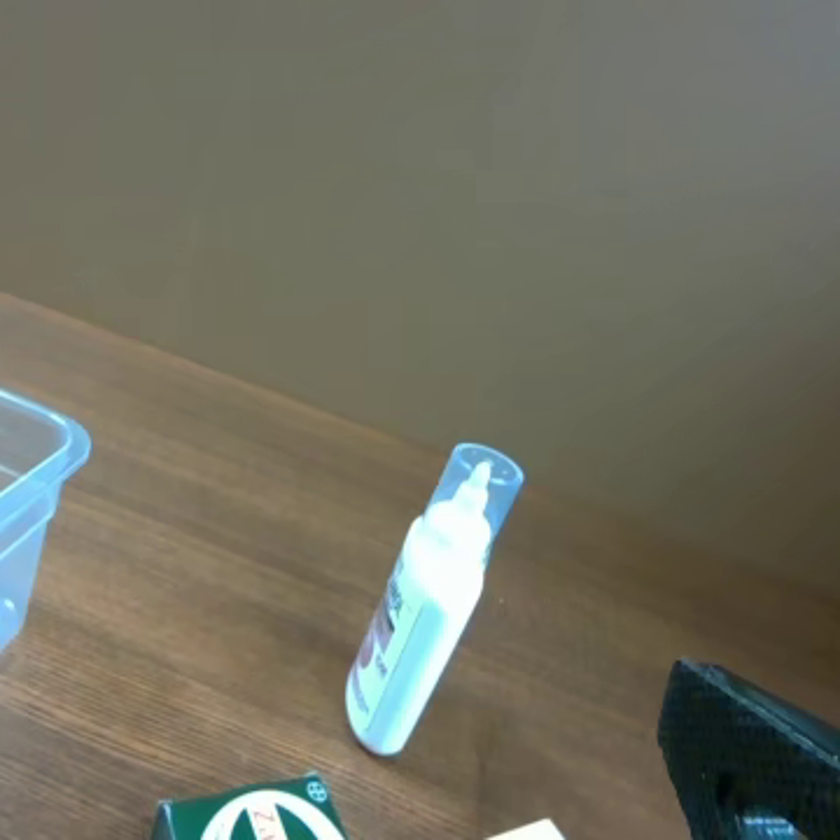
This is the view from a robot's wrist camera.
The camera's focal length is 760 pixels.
The white label at (390, 628): nearer than 11 cm to the end effector's fingertips?
no
